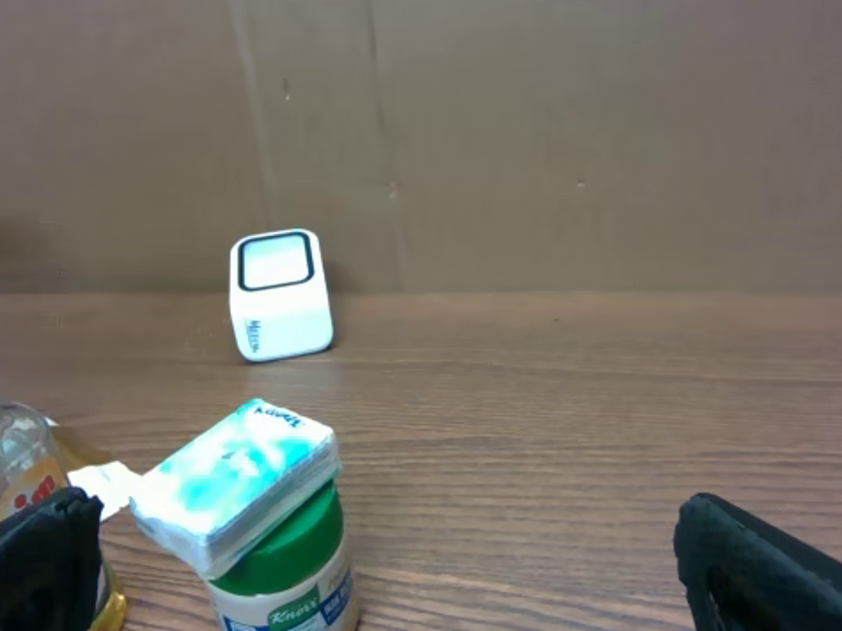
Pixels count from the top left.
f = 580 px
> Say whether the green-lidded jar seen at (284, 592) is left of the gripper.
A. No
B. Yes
B
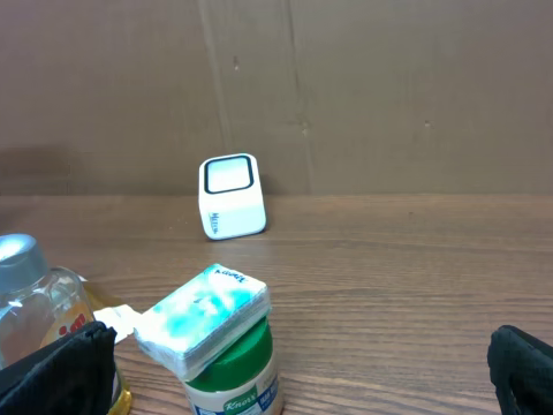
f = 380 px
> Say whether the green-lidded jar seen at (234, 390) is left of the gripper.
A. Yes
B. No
A
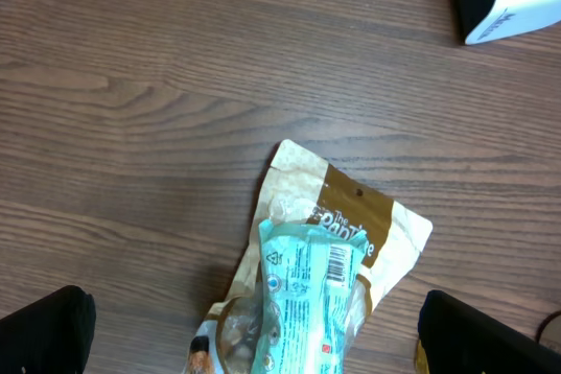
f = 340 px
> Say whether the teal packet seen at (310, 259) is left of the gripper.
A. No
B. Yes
A
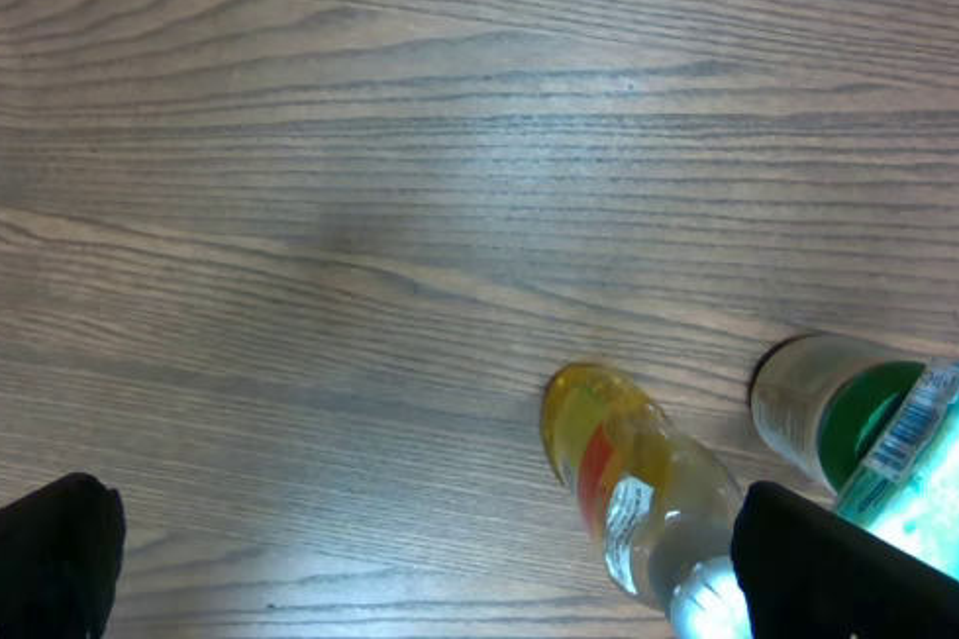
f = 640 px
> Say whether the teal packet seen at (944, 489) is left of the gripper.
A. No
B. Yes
A
